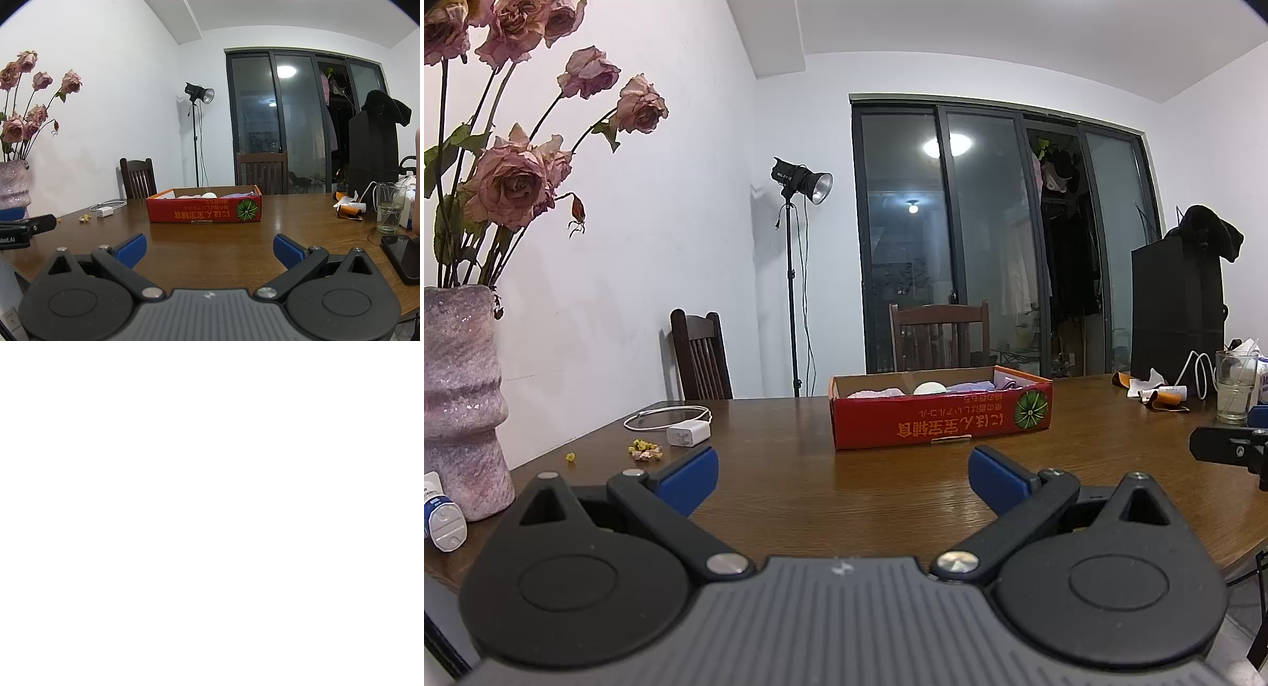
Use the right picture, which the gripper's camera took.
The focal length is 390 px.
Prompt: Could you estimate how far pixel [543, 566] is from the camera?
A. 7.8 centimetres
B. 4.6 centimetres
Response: B

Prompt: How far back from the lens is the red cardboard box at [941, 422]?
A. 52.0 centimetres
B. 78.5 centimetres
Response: A

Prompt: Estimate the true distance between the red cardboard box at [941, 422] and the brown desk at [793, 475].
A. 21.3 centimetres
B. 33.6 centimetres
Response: A

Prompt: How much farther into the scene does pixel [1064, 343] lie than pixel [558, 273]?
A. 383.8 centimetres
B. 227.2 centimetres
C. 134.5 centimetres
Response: B

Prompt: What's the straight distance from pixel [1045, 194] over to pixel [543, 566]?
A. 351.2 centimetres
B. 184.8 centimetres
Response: A

